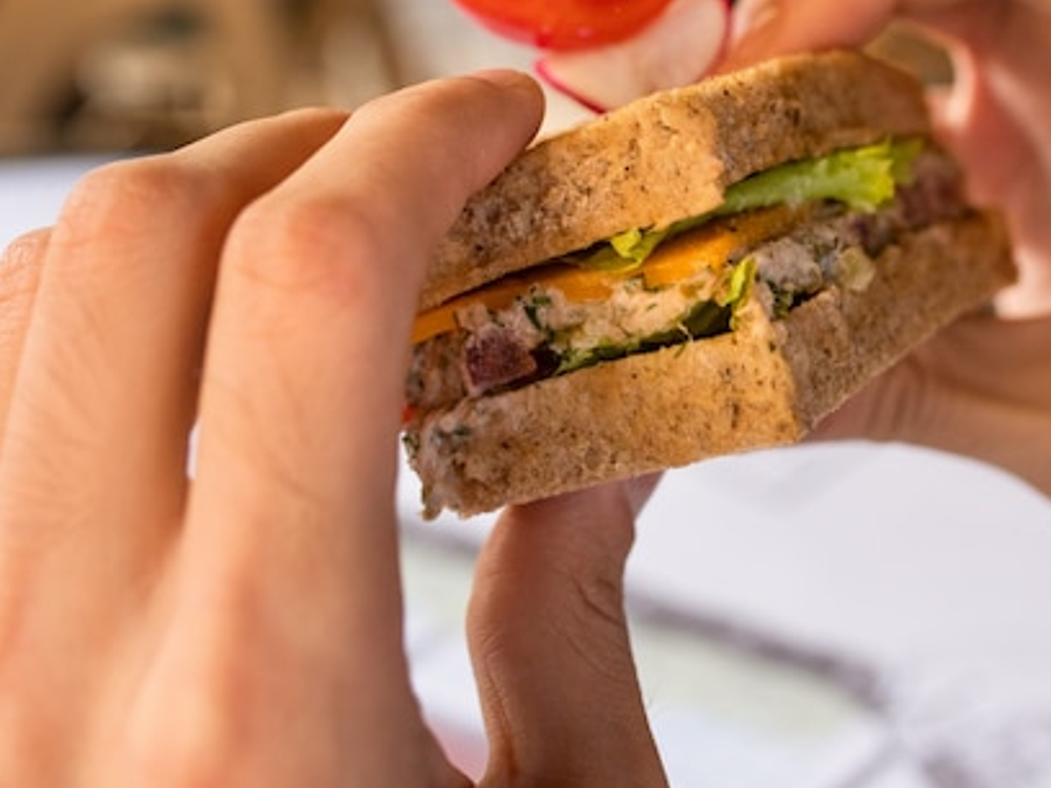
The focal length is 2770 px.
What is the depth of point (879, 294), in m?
0.433
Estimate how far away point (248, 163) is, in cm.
36.1
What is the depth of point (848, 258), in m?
0.431
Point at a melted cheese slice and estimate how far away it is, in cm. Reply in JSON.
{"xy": [604, 281], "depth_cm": 40.9}
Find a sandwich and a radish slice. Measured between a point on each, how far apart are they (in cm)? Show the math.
Sandwich: at (691, 281), depth ≈ 40.9 cm
Radish slice: at (645, 55), depth ≈ 43.4 cm
Offset across the image ≈ 3.4 cm
Depth offset = 43.4 - 40.9 = 2.5 cm
Straight-line distance = √(offset across the image² + depth offset²) = √(3.4² + 2.5²) = 4.2 cm
